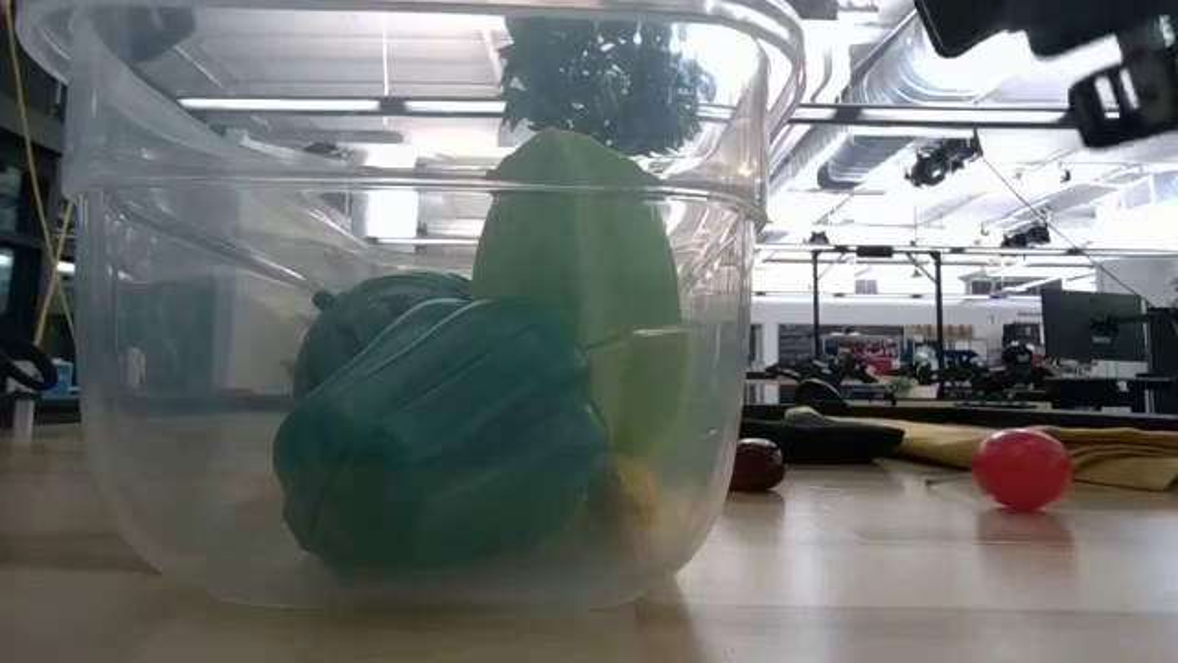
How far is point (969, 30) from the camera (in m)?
0.309
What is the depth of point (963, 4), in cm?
30.4
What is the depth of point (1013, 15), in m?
0.219
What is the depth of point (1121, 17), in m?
0.246
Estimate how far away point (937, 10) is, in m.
0.310
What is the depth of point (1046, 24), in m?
0.214
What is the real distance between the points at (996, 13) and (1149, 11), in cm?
7.1
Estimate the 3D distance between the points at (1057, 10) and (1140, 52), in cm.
8.6
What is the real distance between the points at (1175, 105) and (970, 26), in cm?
9.5
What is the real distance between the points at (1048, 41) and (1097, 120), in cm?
5.9
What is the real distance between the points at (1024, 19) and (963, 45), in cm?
11.4
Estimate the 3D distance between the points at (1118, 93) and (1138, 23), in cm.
5.1
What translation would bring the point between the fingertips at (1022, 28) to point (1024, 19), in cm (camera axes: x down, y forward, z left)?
-0.2, -0.3, 0.2
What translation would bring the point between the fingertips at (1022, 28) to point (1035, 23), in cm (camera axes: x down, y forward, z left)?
0.0, -0.4, -0.2
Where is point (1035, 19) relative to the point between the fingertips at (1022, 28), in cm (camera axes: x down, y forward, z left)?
-0.1, -0.5, -0.1
